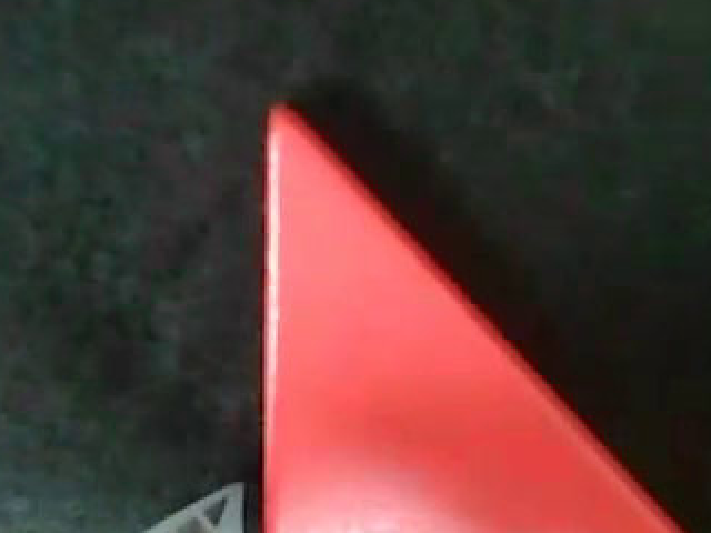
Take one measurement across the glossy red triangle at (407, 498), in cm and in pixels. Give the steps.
Real span ≈ 3.9 cm
Edges: (263, 498), (647, 498)
Span in the image = 647 - 263 = 384 px
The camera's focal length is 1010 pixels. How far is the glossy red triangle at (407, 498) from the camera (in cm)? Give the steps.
Distance from the camera = focal length × real span / span in the image = 1010 × 3.9 / 384 = 10.3 cm
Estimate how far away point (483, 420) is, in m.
0.099
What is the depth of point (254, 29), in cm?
9.2
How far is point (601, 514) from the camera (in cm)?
10.2
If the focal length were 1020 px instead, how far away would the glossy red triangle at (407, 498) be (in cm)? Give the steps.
Distance from the camera = focal length × real span / span in the image = 1020 × 3.9 / 384 = 10.4 cm
